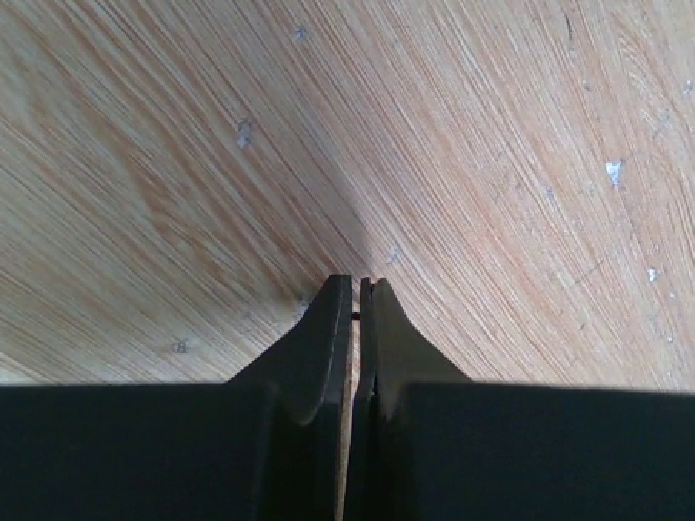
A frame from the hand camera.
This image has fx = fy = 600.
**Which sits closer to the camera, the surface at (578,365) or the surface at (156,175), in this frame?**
the surface at (156,175)

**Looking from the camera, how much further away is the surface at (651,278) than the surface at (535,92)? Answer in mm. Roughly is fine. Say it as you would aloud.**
eighty millimetres

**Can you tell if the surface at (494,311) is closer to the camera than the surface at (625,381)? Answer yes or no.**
yes

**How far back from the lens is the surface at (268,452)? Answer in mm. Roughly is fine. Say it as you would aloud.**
thirty-six millimetres

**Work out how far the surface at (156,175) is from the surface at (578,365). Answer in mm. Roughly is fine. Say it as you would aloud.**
one hundred eighty-nine millimetres

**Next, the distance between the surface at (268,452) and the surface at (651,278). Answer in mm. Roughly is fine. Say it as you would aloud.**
two hundred forty-eight millimetres

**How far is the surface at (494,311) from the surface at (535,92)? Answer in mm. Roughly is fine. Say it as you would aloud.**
seventy-one millimetres

